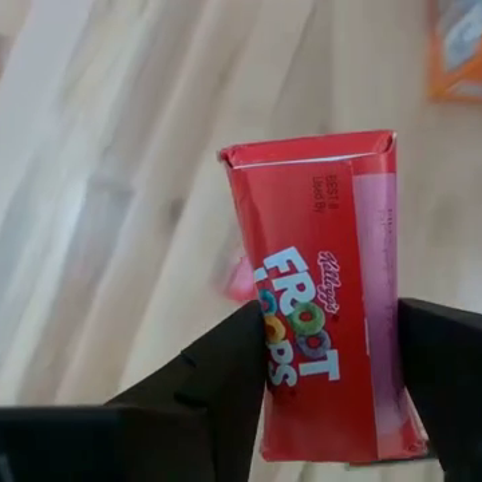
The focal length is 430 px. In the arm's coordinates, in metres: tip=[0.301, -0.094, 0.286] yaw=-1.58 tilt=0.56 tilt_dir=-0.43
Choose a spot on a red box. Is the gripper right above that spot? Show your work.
Red box: at (324, 287)
Going straight down, the gripper lands at: (328, 320)
Gap right in the picture ≈ -0.007 m
Gap up in the picture ≈ 0.007 m
Picture right, in the arm's axes = (cos(yaw), sin(yaw)) = (cos(-1.58), sin(-1.58)) = (-0.009, -1.000)
Picture up, in the arm's axes = (-sin(yaw), cos(yaw)) = (1.000, -0.009)
Move = gap right × picture right + gap up × picture up = -0.007 × (-0.009, -1.000) + 0.007 × (1.000, -0.009) = (0.007, 0.007) m
Target = tip + move = (0.301, -0.094) + (0.007, 0.007) = (0.308, -0.087) m
Length of the move = √(0.007² + 0.007²) = 0.010 m
Lined up (within 0.02 m)? 0.010 < 0.02, so yes
